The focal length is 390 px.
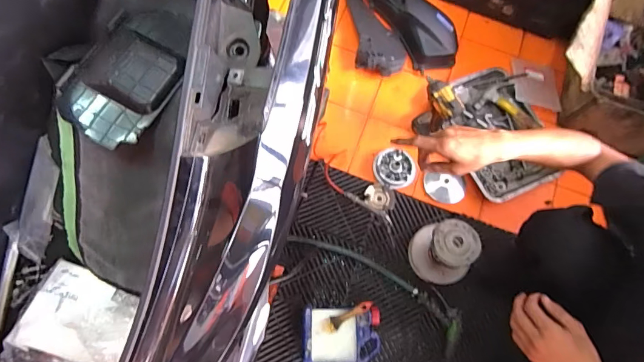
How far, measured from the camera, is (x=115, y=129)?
41.8 centimetres

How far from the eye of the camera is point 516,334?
0.622 metres

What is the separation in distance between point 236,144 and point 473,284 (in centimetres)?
90.0

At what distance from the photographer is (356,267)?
103.8 centimetres

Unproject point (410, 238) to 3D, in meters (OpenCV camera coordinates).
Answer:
(0.239, 0.155, 1.066)

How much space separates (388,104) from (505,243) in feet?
1.659

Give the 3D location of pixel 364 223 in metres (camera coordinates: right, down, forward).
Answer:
(0.117, 0.115, 1.075)

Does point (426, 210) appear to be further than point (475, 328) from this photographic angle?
Yes

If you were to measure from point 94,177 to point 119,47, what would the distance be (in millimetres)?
149

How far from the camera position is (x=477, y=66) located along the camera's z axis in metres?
1.342

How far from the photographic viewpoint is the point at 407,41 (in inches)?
48.14

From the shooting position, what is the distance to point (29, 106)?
0.487 metres

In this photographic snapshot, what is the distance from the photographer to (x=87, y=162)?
0.447 m

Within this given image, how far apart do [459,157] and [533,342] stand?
0.997ft

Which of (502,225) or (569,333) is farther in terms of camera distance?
(502,225)

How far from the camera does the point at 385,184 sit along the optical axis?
3.588ft

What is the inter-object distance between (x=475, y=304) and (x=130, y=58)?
0.956 m

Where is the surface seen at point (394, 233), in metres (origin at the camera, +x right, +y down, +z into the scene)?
(0.196, 0.142, 1.063)

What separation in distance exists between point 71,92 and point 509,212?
1.055m

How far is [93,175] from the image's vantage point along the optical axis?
1.481 feet

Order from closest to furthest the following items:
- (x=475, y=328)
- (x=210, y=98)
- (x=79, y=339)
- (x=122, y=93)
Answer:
(x=210, y=98) → (x=122, y=93) → (x=79, y=339) → (x=475, y=328)

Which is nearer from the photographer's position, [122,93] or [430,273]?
[122,93]

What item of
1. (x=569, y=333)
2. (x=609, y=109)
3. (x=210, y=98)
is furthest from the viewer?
(x=609, y=109)
